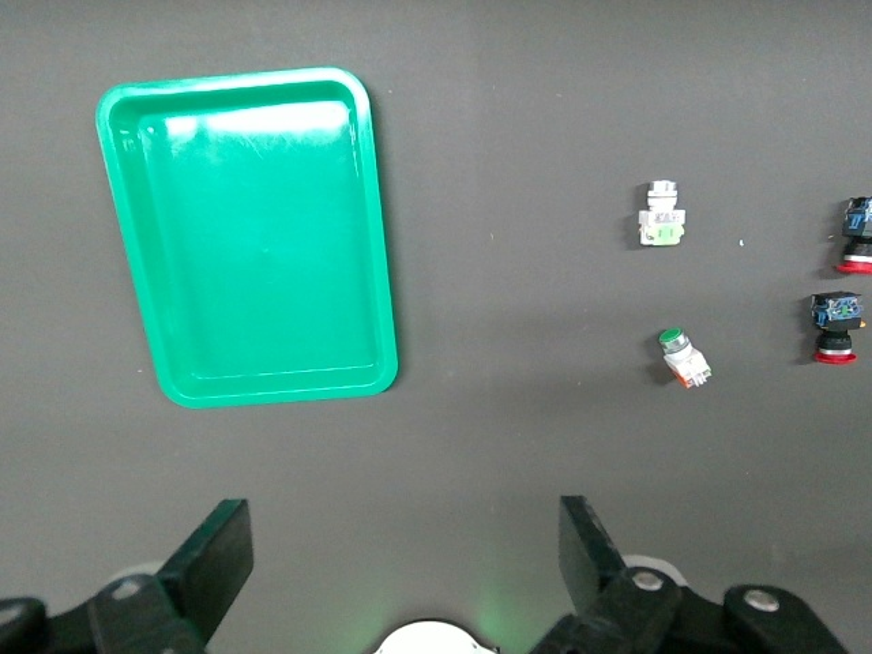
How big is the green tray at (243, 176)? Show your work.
Real size ≈ 33.0 cm
Edges: (229, 77), (264, 402)
Size in pixels = √((264 − 229)² + (402 − 77)²) = 327 px
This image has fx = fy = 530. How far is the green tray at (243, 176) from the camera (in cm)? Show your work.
Depth = focal length × real size ÷ size in pixels = 530 × 33.0 ÷ 327 = 53.5 cm
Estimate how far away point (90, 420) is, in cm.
61.8
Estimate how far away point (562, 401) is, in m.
0.61
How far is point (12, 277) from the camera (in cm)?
57.0
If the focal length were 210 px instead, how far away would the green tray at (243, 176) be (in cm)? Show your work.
Depth = focal length × real size ÷ size in pixels = 210 × 33.0 ÷ 327 = 21.2 cm
